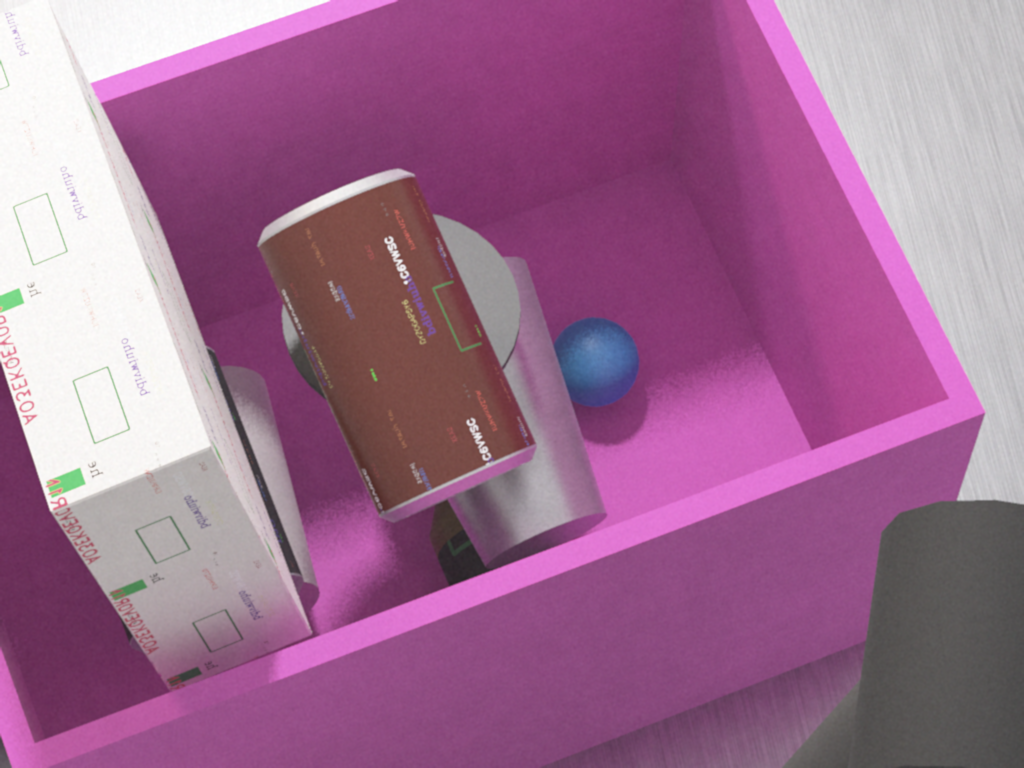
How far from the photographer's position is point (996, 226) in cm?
145.9

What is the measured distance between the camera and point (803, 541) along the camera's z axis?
122.6cm

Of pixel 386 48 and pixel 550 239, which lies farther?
pixel 550 239

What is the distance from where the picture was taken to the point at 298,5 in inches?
59.45

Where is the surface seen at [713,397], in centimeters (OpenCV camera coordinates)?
(9.1, 0.6, 142.0)

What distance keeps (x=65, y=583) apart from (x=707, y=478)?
287 millimetres

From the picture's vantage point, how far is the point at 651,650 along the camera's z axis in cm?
127.0

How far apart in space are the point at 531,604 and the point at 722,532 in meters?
0.077

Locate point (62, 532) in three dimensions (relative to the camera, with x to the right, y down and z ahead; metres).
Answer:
(-0.198, 0.065, 1.392)

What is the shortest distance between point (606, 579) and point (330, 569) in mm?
238

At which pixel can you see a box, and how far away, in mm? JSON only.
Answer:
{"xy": [123, 380], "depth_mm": 1069}

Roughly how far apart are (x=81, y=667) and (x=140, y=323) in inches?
12.83

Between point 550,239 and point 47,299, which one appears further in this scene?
point 550,239

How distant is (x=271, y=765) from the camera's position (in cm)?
121.2

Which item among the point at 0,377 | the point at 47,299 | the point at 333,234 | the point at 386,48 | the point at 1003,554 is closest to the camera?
the point at 1003,554

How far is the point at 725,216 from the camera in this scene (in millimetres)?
1409

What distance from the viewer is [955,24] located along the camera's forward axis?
1.505 m

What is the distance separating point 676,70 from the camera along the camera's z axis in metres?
1.397
